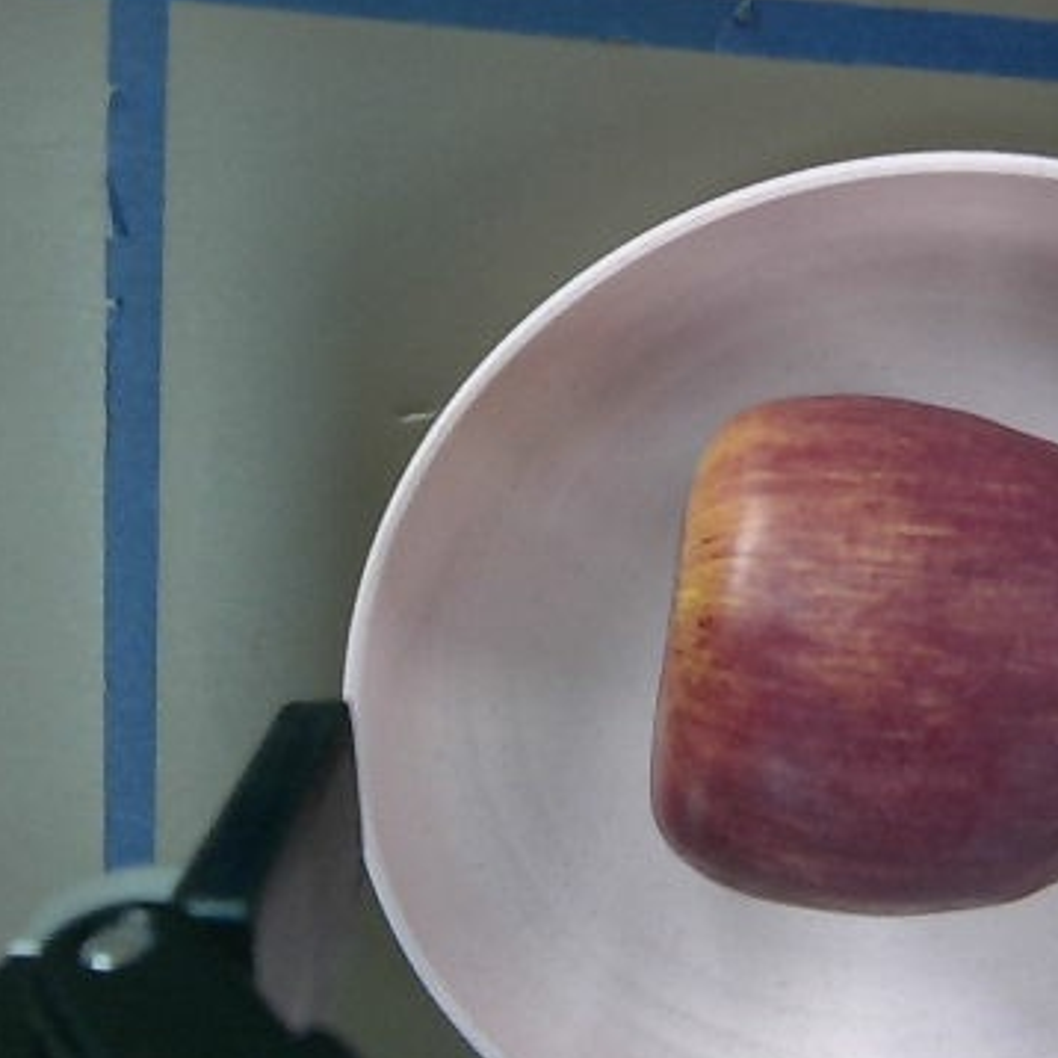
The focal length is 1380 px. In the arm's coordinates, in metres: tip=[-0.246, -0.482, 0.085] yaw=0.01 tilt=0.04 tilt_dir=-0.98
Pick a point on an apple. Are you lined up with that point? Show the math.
Apple: at (917, 648)
Where the gripper would land: (759, 684)
Error right in the image ≈ 0.020 m
Error up in the image ≈ 0.004 m
Image right, in the arm's axes = (cos(yaw), sin(yaw)) = (cos(0.01), sin(0.01)) = (1.000, 0.010)
Image up, in the arm's axes = (-sin(yaw), cos(yaw)) = (-0.010, 1.000)
Move = error right × image right + error up × image up = 0.020 × (1.000, 0.010) + 0.004 × (-0.010, 1.000) = (0.020, 0.004) m
New position = tip + move = (-0.246, -0.482) + (0.020, 0.004) = (-0.226, -0.478) m
Length of the move = √(0.020² + 0.004²) = 0.02040 m
Lined up (within 0.02 m)? 0.02040 ≥ 0.02, so no
